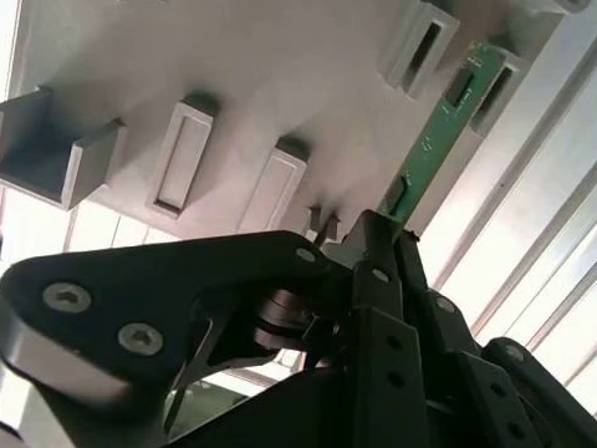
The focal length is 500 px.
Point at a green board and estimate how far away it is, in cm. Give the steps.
Location: (480, 70)
Opposite edges: (393, 218), (492, 48)
Apparent span = √((492 − 393)² + (218 − 48)²) = 197 px
Physical span ≈ 6.1 cm
Depth = focal length × physical span / apparent span = 500 × 6.1 / 197 = 15.5 cm
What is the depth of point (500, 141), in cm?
24.8
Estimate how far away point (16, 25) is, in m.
0.220
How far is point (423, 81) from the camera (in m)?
0.209
